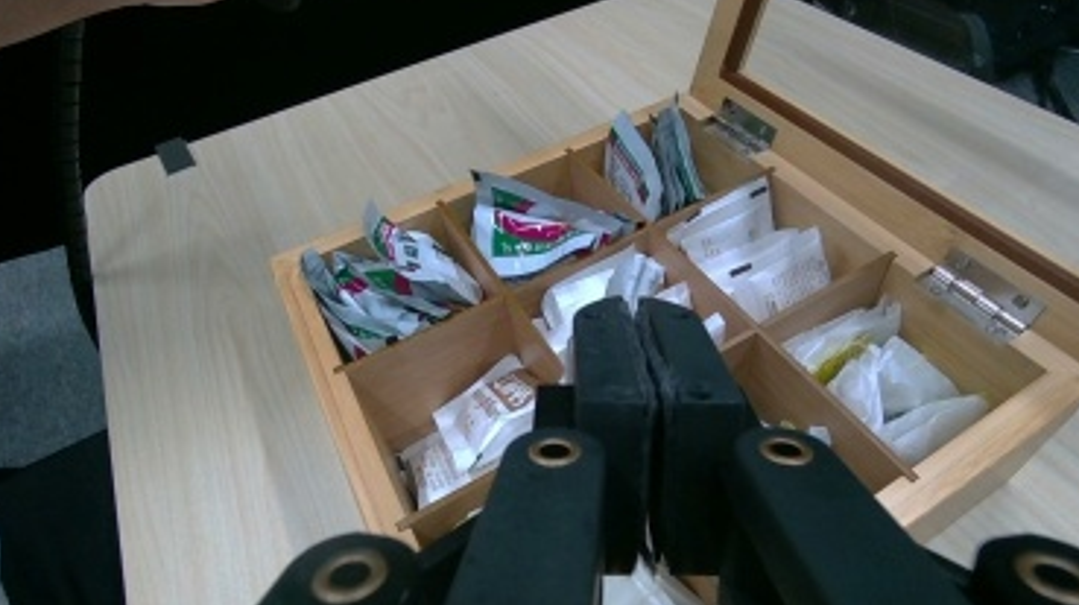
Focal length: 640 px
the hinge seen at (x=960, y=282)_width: 2cm
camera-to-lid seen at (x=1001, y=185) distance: 23cm
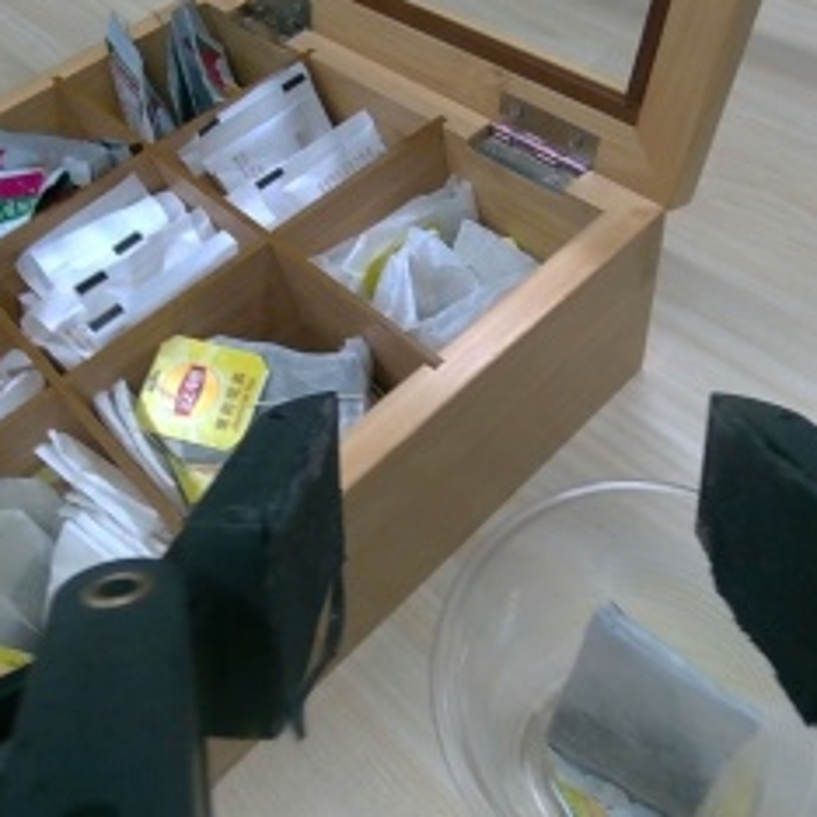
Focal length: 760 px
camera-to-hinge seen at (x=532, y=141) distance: 23cm
